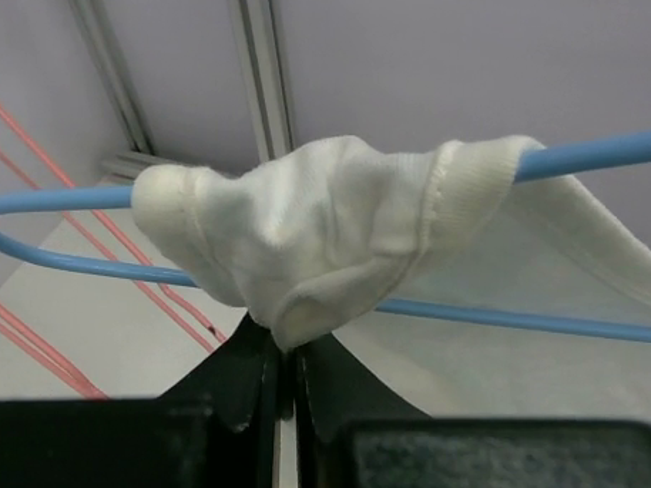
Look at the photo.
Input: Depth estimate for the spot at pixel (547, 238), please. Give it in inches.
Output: About 5.2 in.
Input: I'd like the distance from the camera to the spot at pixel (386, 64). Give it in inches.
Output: About 23.7 in.
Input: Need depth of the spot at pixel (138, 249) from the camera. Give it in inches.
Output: About 28.2 in.
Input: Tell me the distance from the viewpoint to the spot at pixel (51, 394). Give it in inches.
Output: About 24.6 in.
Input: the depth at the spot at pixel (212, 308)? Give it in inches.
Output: About 27.0 in.
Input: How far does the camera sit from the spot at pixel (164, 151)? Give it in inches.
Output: About 35.8 in.
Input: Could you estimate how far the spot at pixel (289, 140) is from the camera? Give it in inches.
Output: About 26.1 in.
